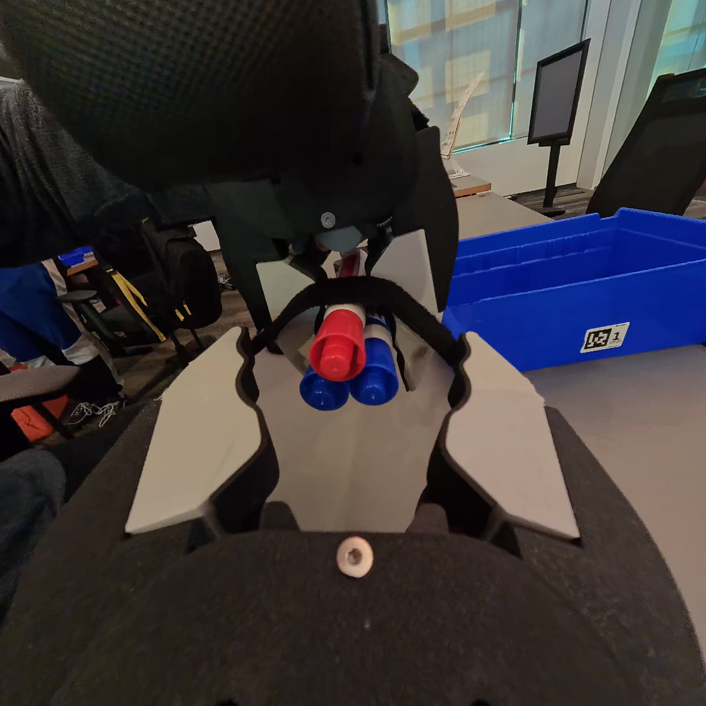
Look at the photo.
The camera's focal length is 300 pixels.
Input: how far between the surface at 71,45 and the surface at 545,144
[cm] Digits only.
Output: 196.1
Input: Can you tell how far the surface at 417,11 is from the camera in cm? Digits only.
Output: 351.7
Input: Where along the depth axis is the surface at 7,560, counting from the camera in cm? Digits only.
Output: 23.7
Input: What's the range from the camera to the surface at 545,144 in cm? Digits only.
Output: 143.4
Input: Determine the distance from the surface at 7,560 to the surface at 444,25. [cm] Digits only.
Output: 544.5
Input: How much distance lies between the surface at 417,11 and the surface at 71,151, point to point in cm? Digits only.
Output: 520.8
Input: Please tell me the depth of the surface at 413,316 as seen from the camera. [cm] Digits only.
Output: 12.1
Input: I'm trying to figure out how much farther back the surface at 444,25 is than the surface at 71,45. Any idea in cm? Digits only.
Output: 352.5
